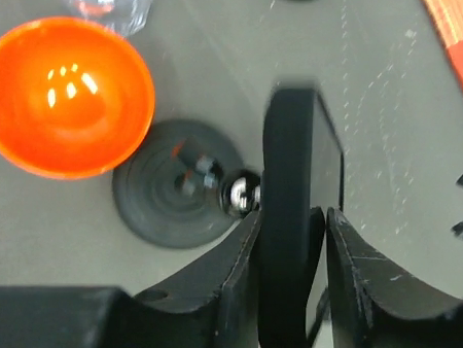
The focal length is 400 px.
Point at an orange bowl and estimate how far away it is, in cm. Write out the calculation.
Pixel: (64, 91)
Edge pixels: (63, 18), (63, 178)
Apparent size = 178 - 18 = 160 px
Actual size: about 11.2 cm
Distance from the camera = focal length * actual size / apparent size = 400 * 11.2 / 160 = 28.0 cm
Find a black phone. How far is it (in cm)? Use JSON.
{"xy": [304, 157], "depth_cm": 11.3}
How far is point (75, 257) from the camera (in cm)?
32.4
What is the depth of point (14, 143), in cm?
26.9
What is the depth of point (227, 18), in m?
0.380
